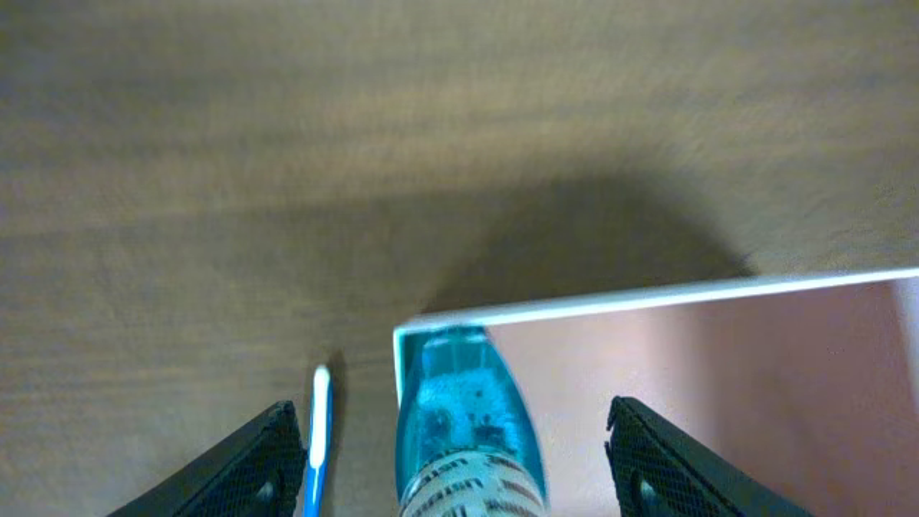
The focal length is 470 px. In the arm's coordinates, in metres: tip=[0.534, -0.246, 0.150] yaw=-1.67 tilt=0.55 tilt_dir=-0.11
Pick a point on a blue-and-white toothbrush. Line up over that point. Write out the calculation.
Blue-and-white toothbrush: pixel (319, 432)
Where the gripper would land: (457, 403)
Error right in the picture ≈ -0.071 m
Error up in the picture ≈ -0.041 m
Picture right, in the arm's axes = (cos(yaw), sin(yaw)) = (cos(-1.67), sin(-1.67)) = (-0.099, -0.995)
Picture up, in the arm's axes = (-sin(yaw), cos(yaw)) = (0.995, -0.099)
Move = error right × picture right + error up × picture up = -0.071 × (-0.099, -0.995) + (-0.041) × (0.995, -0.099) = (-0.034, 0.075) m
Goal = tip + move = (0.534, -0.246) + (-0.034, 0.075) = (0.500, -0.171) m
Distance to move = √((-0.034)² + 0.075²) = 0.082 m
Lined up before the move (within 0.02 m)? 0.082 ≥ 0.02, so no
